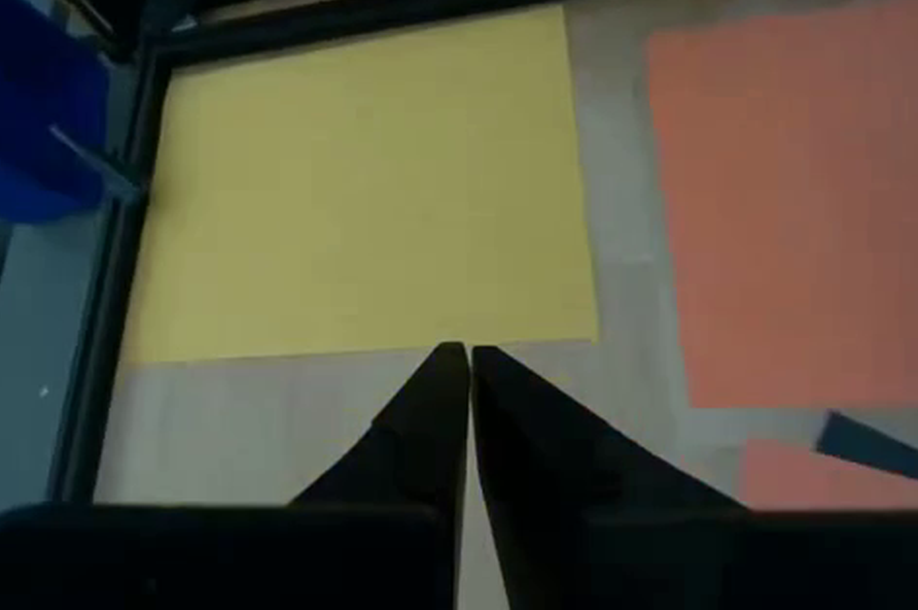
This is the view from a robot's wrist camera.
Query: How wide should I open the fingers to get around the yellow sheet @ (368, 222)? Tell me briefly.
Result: That'd be about 300 mm.
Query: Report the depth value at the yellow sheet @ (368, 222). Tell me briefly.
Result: It's about 406 mm away.
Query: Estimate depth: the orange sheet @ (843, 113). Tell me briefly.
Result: Roughly 348 mm.
